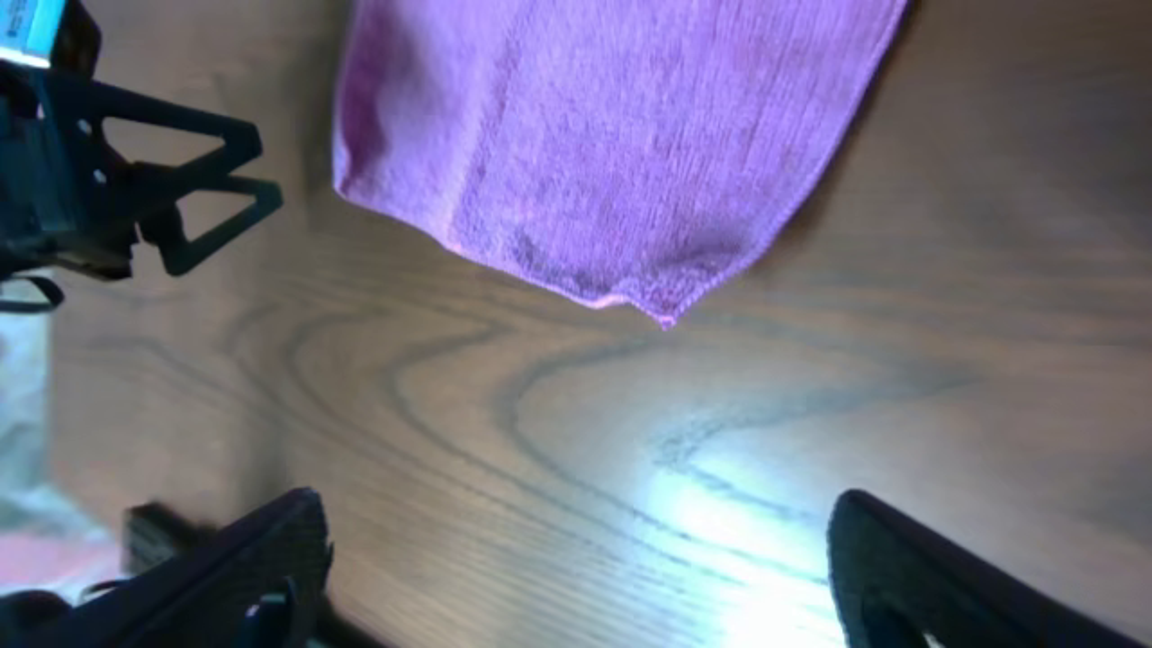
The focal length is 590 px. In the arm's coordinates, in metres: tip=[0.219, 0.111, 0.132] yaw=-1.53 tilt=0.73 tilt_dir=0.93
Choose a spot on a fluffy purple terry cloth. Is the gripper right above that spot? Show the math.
Fluffy purple terry cloth: at (594, 135)
Spot straight below the gripper: (797, 422)
Gap right in the image ≈ -0.085 m
Gap up in the image ≈ 0.118 m
Image right, in the arm's axes = (cos(yaw), sin(yaw)) = (cos(-1.53), sin(-1.53)) = (0.041, -0.999)
Image up, in the arm's axes = (-sin(yaw), cos(yaw)) = (0.999, 0.041)
Move = gap right * image right + gap up * image up = -0.085 * (0.041, -0.999) + 0.118 * (0.999, 0.041) = (0.114, 0.090) m
Target = tip + move = (0.219, 0.111) + (0.114, 0.090) = (0.333, 0.201) m
Distance to move = sqrt(0.114^2 + 0.090^2) = 0.145 m
Lined up (within 0.02 m)? 0.145 >= 0.02, so no
